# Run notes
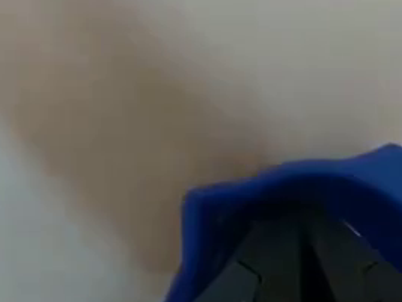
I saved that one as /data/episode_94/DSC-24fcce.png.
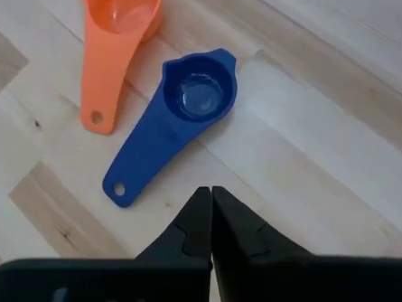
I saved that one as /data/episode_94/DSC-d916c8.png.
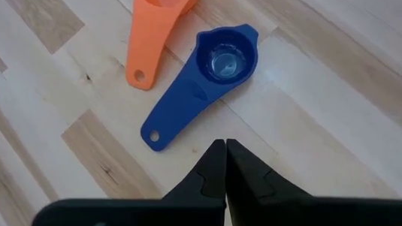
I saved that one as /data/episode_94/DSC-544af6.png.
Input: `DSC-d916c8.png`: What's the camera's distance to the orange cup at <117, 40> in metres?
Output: Roughly 0.204 m.
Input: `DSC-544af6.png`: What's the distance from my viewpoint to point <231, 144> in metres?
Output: Roughly 0.100 m.
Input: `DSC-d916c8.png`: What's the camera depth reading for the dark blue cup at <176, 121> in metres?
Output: Looks like 0.203 m.
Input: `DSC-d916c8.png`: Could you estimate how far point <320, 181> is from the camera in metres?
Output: Approximately 0.209 m.
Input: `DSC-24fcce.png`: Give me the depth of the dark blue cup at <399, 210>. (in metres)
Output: Looks like 0.100 m.
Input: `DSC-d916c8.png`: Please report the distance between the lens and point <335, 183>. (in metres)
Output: Estimated at 0.208 m.
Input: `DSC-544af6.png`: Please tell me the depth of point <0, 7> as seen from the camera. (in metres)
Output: Somewhere near 0.269 m.
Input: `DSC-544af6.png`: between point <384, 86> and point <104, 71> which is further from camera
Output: That's point <104, 71>.
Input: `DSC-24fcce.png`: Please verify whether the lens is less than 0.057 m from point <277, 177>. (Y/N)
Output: N.
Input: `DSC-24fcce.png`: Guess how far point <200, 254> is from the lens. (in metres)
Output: 0.103 m from the camera.
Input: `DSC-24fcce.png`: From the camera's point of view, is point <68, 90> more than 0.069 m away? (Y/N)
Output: Y.
